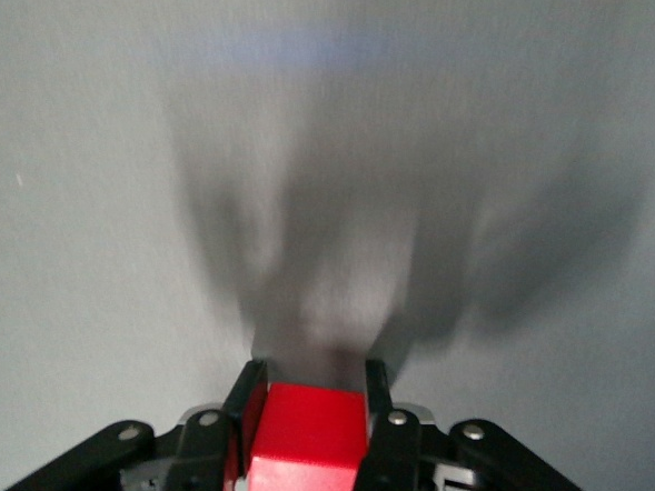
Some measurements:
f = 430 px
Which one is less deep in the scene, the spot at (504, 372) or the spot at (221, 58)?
The spot at (221, 58)
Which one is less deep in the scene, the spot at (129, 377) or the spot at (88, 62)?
The spot at (88, 62)
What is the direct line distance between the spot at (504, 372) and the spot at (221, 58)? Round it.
0.14 m
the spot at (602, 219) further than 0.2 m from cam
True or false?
False
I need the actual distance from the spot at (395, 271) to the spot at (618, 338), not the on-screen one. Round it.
0.08 m
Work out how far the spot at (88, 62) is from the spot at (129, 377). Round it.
0.11 m
